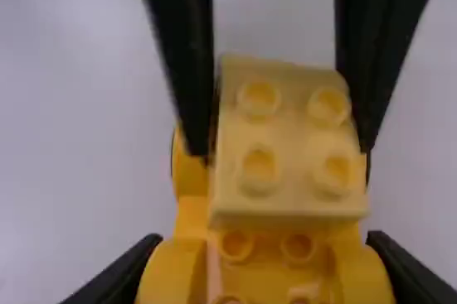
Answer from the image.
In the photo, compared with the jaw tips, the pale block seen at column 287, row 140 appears higher.
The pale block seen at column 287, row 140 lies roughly 0.037m from the fingertips.
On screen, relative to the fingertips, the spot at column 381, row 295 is lower.
